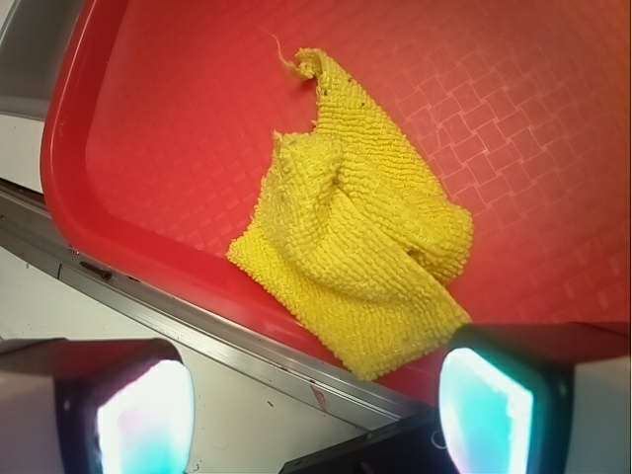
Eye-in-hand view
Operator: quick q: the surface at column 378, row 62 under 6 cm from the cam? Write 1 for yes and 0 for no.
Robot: 0
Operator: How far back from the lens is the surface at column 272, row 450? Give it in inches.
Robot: About 5.7 in from the camera.
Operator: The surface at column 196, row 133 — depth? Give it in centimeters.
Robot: The surface at column 196, row 133 sits about 15.2 cm away.
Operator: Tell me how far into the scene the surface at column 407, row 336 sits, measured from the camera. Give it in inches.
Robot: Roughly 4.1 in from the viewpoint.
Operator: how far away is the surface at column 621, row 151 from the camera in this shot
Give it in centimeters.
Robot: Depth: 9.8 cm.
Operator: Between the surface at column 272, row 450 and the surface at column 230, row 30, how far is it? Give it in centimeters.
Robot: Straight line: 19.6 cm.
